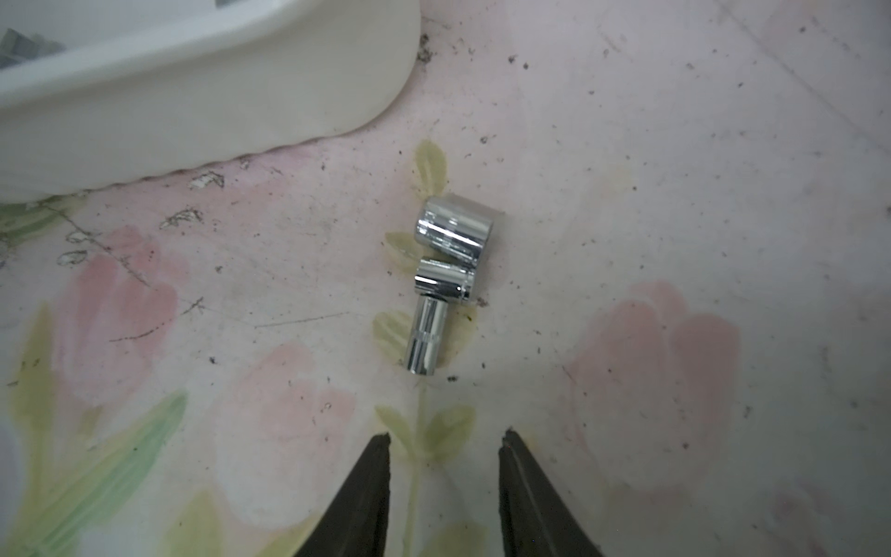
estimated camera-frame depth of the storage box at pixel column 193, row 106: 9.2 centimetres
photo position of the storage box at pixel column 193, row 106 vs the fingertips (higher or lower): Higher
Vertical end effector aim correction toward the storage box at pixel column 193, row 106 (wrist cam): Up
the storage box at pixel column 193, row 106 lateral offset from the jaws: Left by 7.4 centimetres
